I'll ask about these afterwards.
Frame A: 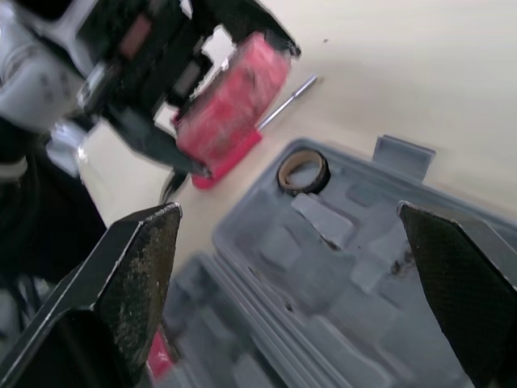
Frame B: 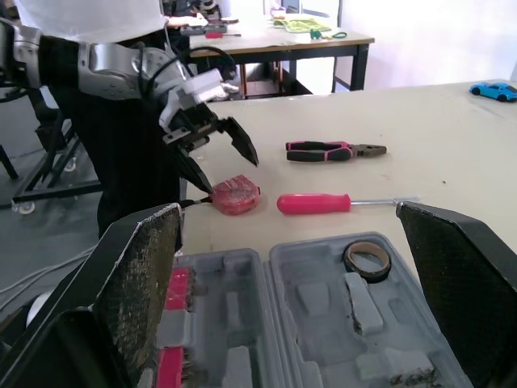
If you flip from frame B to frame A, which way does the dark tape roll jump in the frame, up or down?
up
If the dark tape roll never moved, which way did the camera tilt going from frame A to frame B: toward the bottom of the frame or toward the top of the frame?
toward the top of the frame
